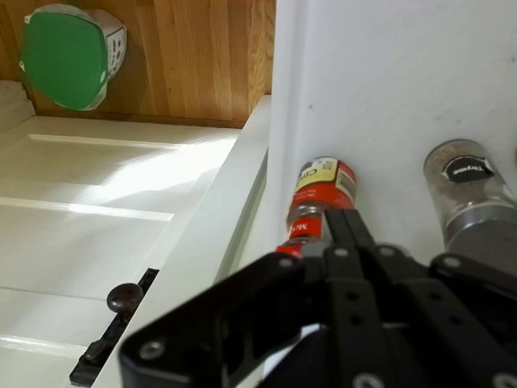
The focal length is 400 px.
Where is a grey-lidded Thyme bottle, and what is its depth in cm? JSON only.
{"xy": [488, 228], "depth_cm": 19.7}
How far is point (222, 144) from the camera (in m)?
1.240
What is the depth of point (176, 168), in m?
1.113
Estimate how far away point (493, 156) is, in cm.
27.3
